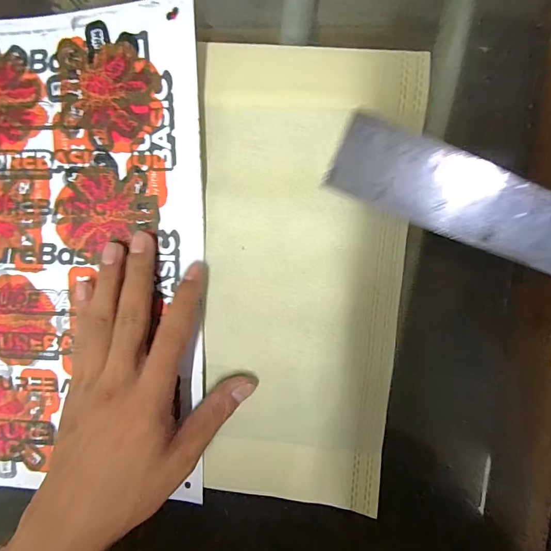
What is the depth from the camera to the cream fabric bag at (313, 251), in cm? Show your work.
Opposite edges: (322, 47), (301, 502)
Actual span parallel to the image plane ~ 29.8 cm
Span in pixels = sqrt((322 - 301)**2 + (502 - 47)**2) = 455 px
Focal length ~ 370 px
Depth = focal length * actual span / span in pixels = 370 * 29.8 / 455 = 24.2 cm
